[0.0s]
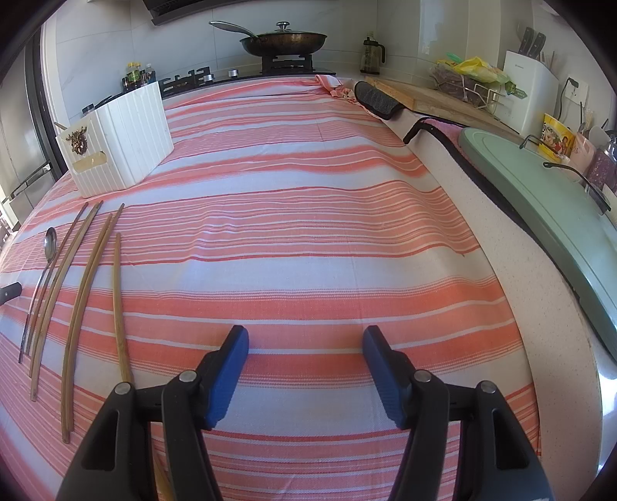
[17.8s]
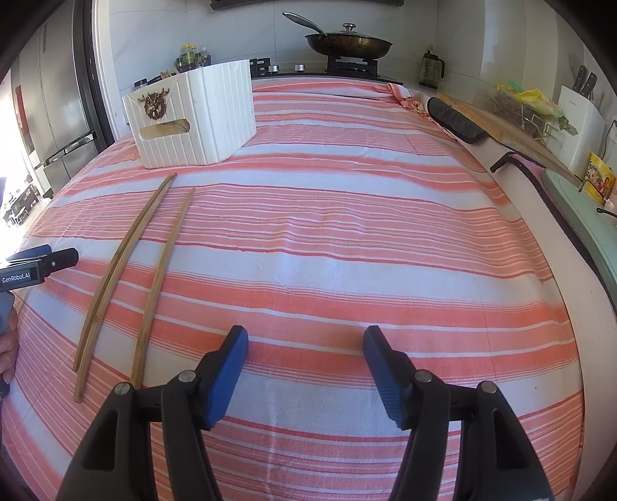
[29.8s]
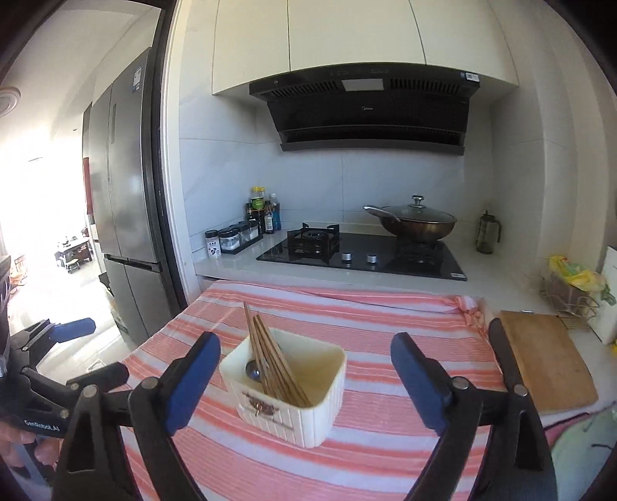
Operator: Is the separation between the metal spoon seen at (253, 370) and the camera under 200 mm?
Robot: No
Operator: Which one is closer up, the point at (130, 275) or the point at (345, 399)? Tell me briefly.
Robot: It's the point at (345, 399).
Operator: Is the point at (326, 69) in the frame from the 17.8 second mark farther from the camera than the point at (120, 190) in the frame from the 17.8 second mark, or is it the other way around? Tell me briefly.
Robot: The point at (326, 69) in the frame from the 17.8 second mark is the farther one.
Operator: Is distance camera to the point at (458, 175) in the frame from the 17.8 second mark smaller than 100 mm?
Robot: No
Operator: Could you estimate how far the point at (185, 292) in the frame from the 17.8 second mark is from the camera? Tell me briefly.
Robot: Looks like 140 mm.
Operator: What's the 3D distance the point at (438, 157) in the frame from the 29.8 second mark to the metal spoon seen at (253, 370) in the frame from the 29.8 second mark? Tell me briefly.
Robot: I'd say 1154 mm.
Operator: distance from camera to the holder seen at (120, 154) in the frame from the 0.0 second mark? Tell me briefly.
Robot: Its depth is about 203 mm.
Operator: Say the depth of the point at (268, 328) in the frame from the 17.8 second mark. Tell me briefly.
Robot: Close to 126 mm.
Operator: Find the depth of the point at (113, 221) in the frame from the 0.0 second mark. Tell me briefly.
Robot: 190 mm, roughly.
